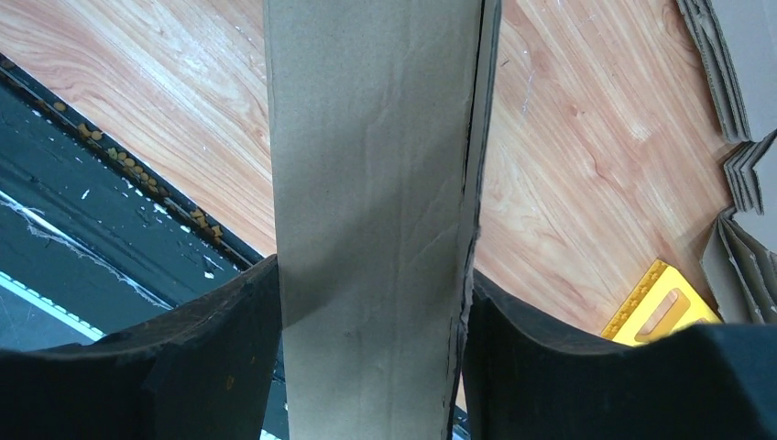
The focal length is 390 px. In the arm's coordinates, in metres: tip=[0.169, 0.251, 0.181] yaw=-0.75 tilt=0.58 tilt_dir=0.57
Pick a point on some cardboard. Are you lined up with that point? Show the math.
Cardboard: pixel (381, 69)
Where the gripper would land: (368, 265)
Error right in the image ≈ 0.002 m
Error up in the image ≈ 0.069 m
Image right, in the arm's axes = (cos(yaw), sin(yaw)) = (cos(-0.75), sin(-0.75)) = (0.732, -0.682)
Image up, in the arm's axes = (-sin(yaw), cos(yaw)) = (0.682, 0.732)
Move = error right × image right + error up × image up = 0.002 × (0.732, -0.682) + 0.069 × (0.682, 0.732) = (0.049, 0.049) m
Target = tip + move = (0.169, 0.251) + (0.049, 0.049) = (0.218, 0.300) m
Length of the move = √(0.049² + 0.049²) = 0.069 m
Lined up (within 0.02 m)? 0.069 ≥ 0.02, so no
